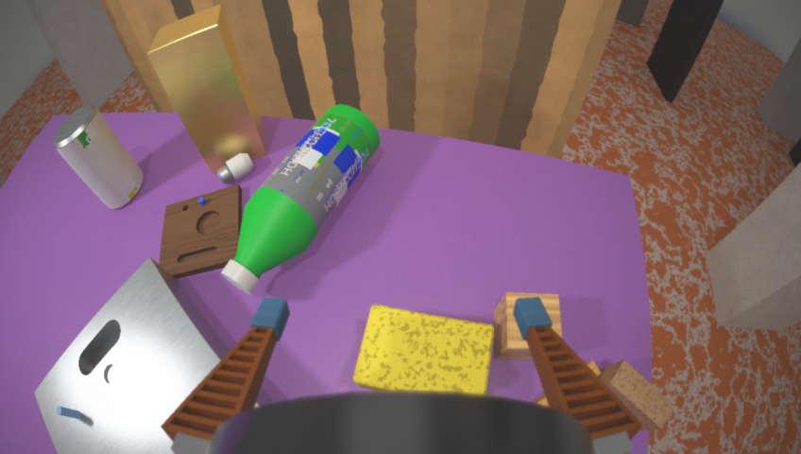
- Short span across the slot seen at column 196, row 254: 9 mm
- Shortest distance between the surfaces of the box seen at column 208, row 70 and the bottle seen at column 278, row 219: 59 mm
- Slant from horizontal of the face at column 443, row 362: 0°
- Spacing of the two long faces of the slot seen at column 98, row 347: 24 mm
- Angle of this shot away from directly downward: 32°
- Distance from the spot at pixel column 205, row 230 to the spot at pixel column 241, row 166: 76 mm
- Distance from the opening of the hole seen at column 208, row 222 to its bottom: 6 mm
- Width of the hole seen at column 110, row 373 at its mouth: 17 mm
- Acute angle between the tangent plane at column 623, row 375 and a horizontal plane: 0°
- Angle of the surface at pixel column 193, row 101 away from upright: 0°
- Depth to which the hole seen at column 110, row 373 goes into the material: 4 mm
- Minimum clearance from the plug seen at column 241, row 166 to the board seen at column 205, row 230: 6 mm
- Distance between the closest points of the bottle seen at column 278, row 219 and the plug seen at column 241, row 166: 58 mm
